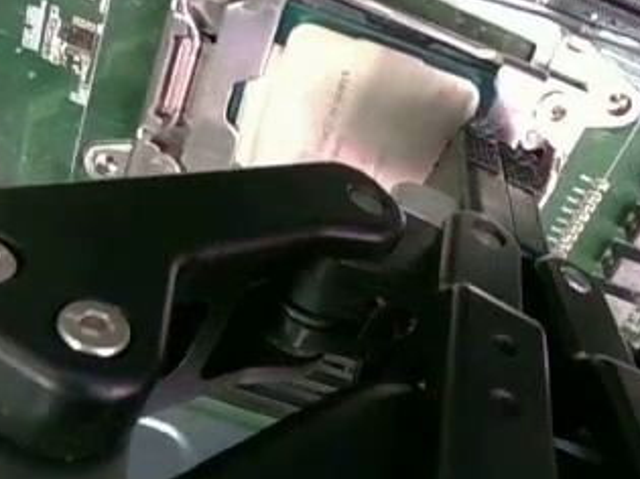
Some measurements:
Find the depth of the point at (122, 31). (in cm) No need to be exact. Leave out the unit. 16
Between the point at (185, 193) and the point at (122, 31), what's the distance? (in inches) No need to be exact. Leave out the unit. 3
